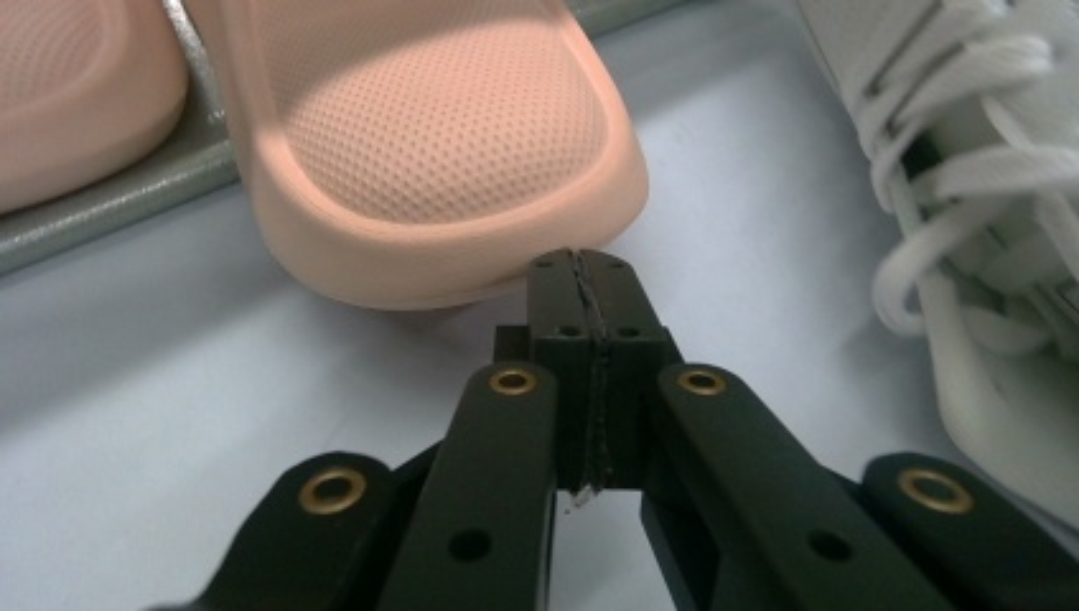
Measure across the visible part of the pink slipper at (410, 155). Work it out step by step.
True size ≈ 8.6 cm
Endpoints: (237, 155), (640, 155)
Size in the image = 640 − 237 = 403 px
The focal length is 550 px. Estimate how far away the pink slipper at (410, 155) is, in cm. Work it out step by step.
Depth = focal length × true size / size in the image = 550 × 8.6 / 403 = 11.7 cm
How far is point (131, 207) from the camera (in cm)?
14.3
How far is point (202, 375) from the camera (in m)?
0.13
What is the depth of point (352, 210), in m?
0.11
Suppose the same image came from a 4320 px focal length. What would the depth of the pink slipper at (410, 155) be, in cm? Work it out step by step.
Depth = focal length × true size / size in the image = 4320 × 8.6 / 403 = 92.2 cm
